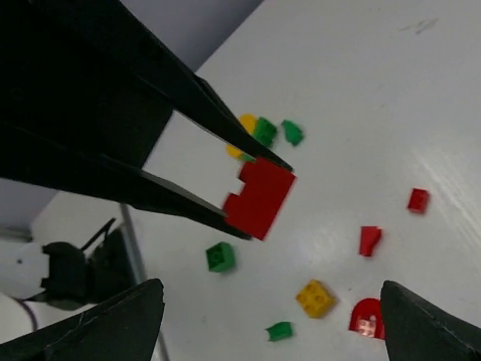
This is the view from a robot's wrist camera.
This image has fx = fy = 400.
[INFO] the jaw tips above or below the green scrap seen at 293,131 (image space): Below.
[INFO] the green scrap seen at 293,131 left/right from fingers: 1.4cm right.
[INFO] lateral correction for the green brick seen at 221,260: Left.
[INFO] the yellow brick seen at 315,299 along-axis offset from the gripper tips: 15.0cm.
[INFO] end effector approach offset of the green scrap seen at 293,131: 35.5cm.
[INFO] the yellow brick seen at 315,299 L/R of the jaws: Right.
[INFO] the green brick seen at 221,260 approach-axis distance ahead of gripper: 23.4cm.
